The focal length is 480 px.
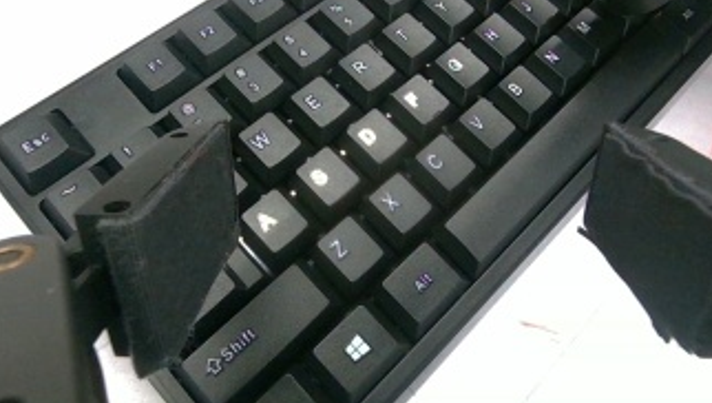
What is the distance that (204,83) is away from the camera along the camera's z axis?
0.14 metres

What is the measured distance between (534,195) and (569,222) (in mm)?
26

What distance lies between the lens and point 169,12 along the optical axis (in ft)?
0.57

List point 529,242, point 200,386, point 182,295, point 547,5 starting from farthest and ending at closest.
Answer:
point 547,5 → point 529,242 → point 200,386 → point 182,295

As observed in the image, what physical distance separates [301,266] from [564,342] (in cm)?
8.1

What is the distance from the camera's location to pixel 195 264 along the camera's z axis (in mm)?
89

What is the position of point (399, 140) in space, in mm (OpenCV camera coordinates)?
(13, -18, 138)

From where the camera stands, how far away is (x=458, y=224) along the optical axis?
132 millimetres

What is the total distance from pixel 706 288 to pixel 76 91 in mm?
158

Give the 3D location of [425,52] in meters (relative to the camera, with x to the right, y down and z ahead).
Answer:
(0.022, -0.047, 0.151)

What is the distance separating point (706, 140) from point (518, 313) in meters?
0.10

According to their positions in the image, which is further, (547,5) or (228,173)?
(547,5)

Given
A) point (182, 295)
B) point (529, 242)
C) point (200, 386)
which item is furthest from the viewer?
point (529, 242)

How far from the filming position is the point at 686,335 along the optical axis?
73mm

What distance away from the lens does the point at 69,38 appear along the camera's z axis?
168 millimetres

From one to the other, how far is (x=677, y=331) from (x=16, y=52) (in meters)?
0.20

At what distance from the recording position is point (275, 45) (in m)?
0.15

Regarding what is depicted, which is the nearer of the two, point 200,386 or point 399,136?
point 200,386

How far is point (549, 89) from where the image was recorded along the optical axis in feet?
0.50

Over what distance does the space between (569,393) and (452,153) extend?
0.08 m

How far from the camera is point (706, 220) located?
0.226ft

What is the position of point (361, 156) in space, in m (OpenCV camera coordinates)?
(0.002, -0.013, 0.138)
